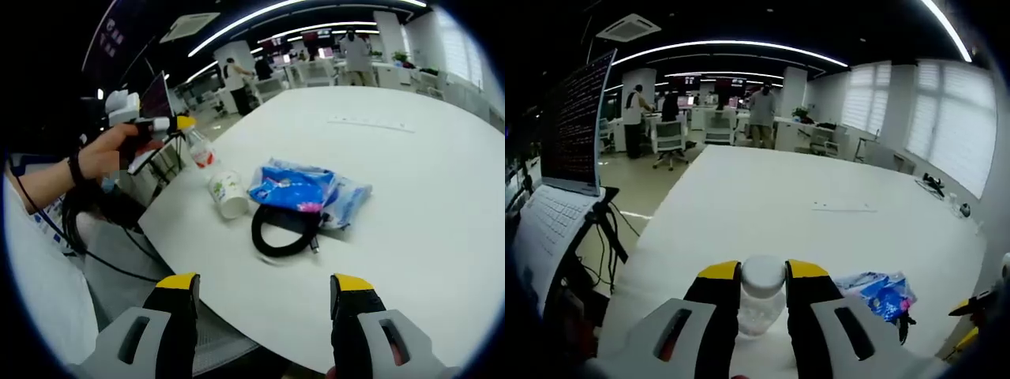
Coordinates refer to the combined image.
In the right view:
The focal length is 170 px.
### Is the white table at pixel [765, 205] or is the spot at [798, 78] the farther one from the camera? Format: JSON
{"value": "spot at [798, 78]"}

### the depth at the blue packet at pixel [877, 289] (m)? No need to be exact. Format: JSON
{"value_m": 0.22}

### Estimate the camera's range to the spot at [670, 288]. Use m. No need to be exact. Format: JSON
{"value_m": 0.23}

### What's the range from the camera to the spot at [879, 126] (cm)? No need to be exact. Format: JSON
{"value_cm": 258}

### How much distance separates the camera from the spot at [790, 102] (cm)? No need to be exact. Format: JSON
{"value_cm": 512}

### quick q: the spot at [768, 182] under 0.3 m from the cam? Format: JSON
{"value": false}

